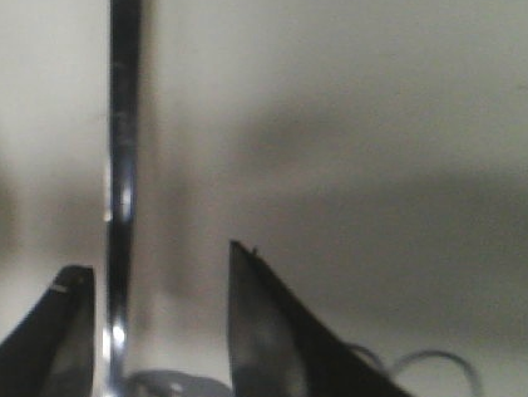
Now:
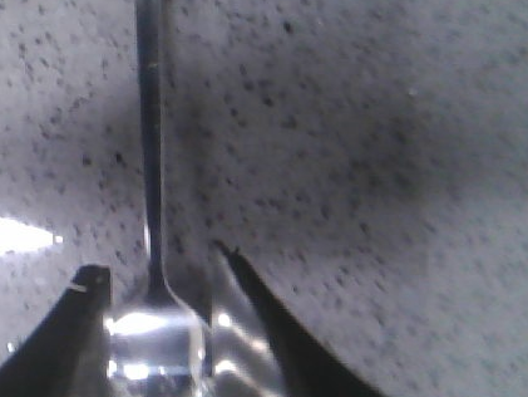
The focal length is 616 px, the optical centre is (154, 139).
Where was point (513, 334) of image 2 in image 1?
out of view
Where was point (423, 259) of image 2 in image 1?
out of view
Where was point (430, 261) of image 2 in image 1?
out of view
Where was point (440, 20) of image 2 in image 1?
out of view
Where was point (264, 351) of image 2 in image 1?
on the gripper
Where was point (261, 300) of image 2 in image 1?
on the gripper
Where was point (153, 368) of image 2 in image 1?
out of view
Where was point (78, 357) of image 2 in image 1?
on the gripper
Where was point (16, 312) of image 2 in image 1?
out of view
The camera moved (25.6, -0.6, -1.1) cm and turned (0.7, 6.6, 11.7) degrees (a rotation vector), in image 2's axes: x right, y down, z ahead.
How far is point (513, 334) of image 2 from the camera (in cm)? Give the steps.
Match in image 1: out of view, so can't triangulate
Estimated depth ≈ 18.5 cm
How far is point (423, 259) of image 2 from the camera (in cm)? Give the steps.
Match in image 1: out of view, so can't triangulate
Estimated depth ≈ 18.1 cm
